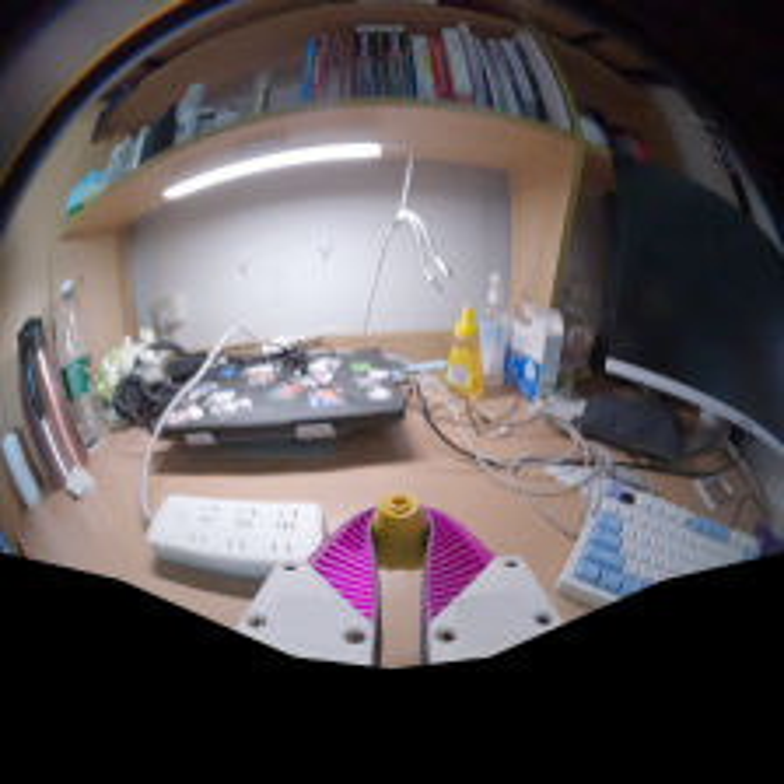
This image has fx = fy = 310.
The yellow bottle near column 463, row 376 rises 5.0 inches from the table.
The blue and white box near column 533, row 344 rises 5.6 inches from the table.
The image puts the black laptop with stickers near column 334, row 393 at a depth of 15.7 inches.
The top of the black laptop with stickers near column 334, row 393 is 2.5 inches above the table.
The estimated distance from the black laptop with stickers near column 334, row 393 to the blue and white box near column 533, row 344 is 13.0 inches.
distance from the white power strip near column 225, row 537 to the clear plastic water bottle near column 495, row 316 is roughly 20.5 inches
